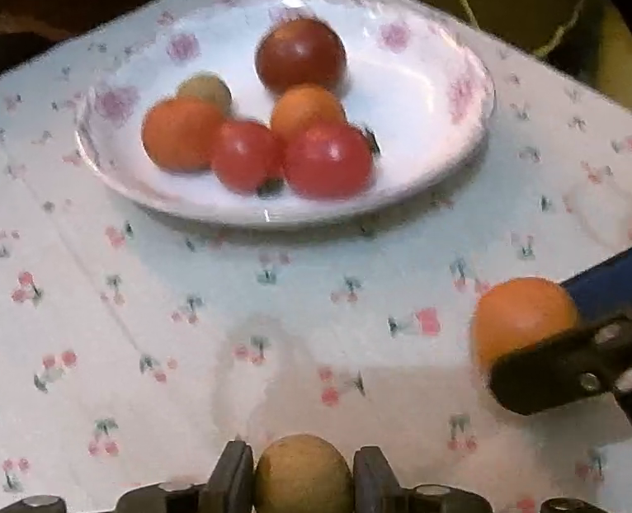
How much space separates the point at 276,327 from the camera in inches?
8.41

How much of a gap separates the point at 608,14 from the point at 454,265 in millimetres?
533

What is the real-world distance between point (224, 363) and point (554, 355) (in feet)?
0.358

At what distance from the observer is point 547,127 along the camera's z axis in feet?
0.948

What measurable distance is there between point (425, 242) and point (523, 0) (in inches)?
18.69

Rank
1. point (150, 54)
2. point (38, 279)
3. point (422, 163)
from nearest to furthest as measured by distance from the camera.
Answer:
point (38, 279)
point (422, 163)
point (150, 54)

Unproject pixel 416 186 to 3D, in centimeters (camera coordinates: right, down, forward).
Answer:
(3.5, -2.4, 21.1)

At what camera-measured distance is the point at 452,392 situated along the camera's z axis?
0.630 feet

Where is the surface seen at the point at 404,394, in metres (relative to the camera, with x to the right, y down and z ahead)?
(0.029, 0.044, 0.193)

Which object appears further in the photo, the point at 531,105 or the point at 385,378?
the point at 531,105

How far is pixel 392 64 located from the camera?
12.06 inches

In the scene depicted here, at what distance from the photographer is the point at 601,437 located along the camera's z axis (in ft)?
0.579

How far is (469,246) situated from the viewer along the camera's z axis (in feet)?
0.775

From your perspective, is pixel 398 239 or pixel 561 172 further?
pixel 561 172

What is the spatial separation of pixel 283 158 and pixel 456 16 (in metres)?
0.391

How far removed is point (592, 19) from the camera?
67.1cm

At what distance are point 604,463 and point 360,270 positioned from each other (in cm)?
11.2

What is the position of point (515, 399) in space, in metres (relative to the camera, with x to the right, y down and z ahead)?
(0.056, 0.039, 0.162)

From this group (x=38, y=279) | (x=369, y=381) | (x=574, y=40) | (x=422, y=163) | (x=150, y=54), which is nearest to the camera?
(x=369, y=381)

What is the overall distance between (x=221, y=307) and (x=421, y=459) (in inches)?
3.56

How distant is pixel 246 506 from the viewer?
12.6cm

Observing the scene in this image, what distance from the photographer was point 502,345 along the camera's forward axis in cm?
16.9

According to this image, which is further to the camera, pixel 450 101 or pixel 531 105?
pixel 531 105
